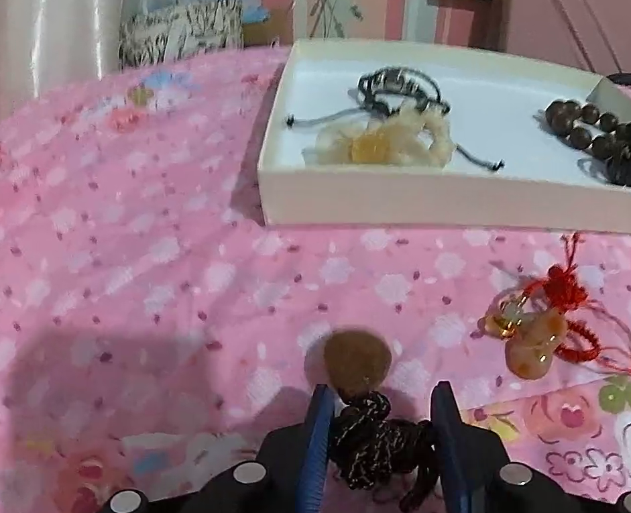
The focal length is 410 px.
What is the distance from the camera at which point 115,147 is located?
0.903 feet

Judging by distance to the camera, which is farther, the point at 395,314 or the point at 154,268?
the point at 154,268

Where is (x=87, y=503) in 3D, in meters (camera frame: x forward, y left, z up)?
(0.108, 0.082, -0.080)

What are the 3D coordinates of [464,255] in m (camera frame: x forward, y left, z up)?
(0.190, -0.071, 0.001)

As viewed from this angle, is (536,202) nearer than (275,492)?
No

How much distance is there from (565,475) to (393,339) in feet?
0.274

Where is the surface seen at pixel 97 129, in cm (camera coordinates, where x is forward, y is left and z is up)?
(29.4, 17.9, 10.5)

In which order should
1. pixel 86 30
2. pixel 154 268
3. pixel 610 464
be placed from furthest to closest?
pixel 86 30, pixel 154 268, pixel 610 464

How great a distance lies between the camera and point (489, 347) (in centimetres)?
15.1

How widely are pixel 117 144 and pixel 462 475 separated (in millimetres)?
304

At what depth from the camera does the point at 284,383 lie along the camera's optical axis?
0.144 m

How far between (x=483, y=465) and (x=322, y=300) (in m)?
0.106

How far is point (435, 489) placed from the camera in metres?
0.111

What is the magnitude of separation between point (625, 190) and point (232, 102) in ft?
0.954

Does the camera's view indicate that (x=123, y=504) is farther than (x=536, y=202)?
No

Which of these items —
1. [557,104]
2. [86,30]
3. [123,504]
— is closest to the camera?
[123,504]

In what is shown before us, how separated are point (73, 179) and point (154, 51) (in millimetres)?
492

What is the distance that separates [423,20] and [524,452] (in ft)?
3.663

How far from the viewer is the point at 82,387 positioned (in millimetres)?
143

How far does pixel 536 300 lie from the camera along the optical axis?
0.164 meters

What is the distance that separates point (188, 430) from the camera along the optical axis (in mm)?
131

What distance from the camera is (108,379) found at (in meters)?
0.146

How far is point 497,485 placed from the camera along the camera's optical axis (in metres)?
0.067
